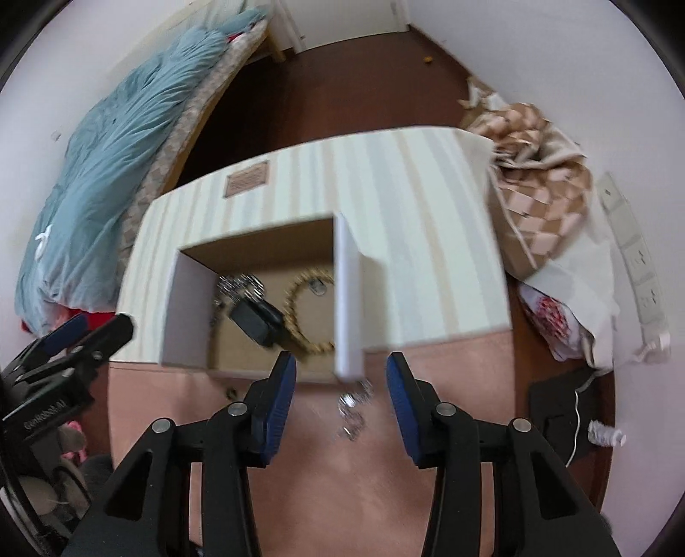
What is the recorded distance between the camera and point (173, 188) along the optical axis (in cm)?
60.9

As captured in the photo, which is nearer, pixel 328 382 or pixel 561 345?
pixel 328 382

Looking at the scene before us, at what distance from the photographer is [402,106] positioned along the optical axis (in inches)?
37.38

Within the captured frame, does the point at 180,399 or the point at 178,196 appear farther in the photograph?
the point at 178,196

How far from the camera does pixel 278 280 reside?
10.67 inches

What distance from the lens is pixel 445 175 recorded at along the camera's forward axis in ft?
0.862

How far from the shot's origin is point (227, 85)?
32.80 inches

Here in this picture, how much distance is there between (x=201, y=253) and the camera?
0.798ft

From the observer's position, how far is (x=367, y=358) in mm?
224

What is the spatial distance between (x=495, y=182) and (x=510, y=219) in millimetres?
92

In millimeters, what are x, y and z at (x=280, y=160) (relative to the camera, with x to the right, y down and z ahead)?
(-85, -187, 338)

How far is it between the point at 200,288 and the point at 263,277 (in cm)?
7.5

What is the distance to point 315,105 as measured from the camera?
1098 millimetres

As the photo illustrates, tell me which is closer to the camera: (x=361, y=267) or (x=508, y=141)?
(x=361, y=267)

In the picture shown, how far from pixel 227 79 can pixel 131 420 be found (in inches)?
47.25

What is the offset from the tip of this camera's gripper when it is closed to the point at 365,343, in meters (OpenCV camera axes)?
(0.021, 0.009, 0.100)

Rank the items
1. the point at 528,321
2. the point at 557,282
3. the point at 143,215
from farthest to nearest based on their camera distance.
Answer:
the point at 528,321
the point at 143,215
the point at 557,282

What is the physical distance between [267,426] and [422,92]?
1.398 metres

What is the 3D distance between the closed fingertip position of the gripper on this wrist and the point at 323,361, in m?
0.108

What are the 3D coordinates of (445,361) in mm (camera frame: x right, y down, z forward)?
(89, 59, 207)

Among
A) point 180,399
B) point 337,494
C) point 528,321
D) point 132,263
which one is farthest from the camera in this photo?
point 528,321

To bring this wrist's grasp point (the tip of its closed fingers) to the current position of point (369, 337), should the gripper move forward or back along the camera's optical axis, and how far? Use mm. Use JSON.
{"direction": "forward", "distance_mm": 100}

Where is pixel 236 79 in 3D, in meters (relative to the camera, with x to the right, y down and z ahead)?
(-0.880, -1.791, 1.570)

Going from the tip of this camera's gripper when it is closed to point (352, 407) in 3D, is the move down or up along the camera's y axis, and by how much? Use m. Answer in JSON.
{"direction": "down", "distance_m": 0.064}

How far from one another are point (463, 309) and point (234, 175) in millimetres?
363

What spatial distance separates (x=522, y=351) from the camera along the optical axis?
549mm

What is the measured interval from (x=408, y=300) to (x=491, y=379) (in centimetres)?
10.5
